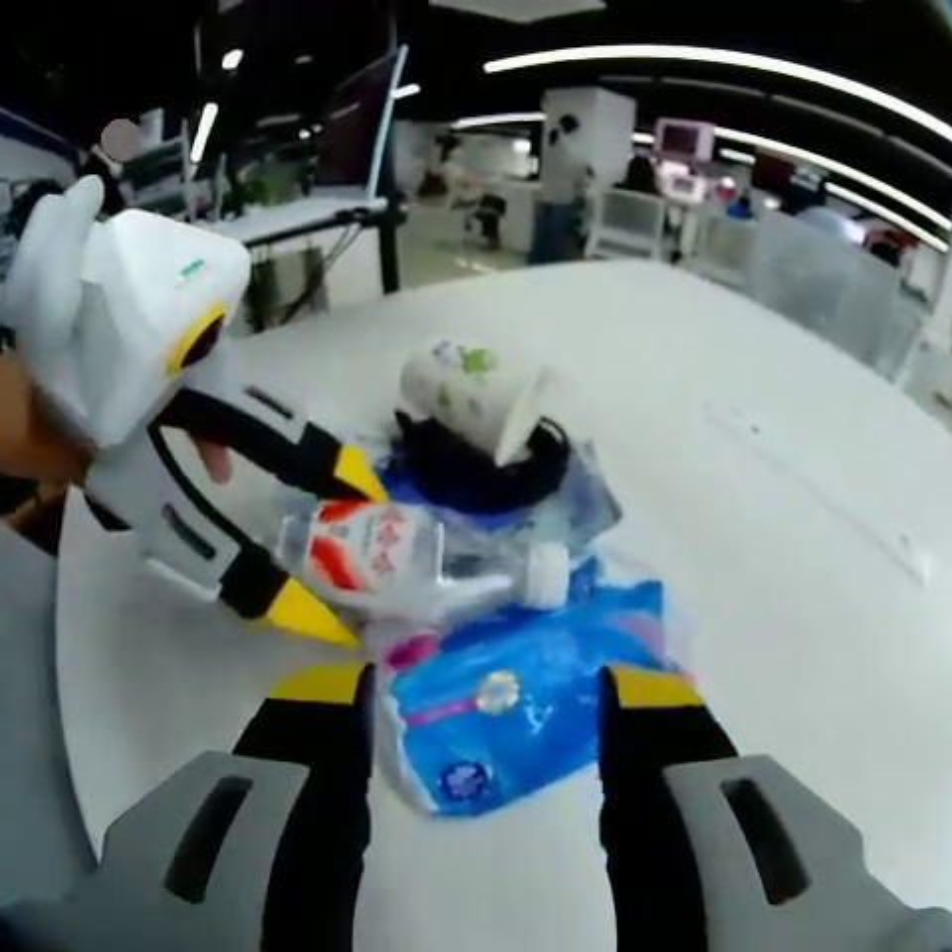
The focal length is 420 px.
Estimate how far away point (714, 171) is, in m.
3.296
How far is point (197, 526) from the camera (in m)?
0.127
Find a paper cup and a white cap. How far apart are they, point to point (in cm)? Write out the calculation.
Paper cup: at (480, 391), depth ≈ 24.3 cm
White cap: at (546, 586), depth ≈ 17.2 cm
Difference across the image ≈ 10.0 cm
Depth difference = 24.3 - 17.2 = 7.1 cm
Distance = √(difference across the image² + depth difference²) = √(10.0² + 7.1²) = 12.3 cm
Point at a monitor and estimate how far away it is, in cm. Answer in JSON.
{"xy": [344, 173], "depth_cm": 49.3}
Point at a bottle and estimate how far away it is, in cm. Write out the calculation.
Location: (377, 560)
Opposite edges: (411, 622), (424, 508)
Apparent size = √((424 - 411)² + (622 - 508)²) = 115 px
Actual size ≈ 5.0 cm
Depth = focal length × actual size / apparent size = 420 × 5.0 / 115 = 18.3 cm
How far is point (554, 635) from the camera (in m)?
0.162
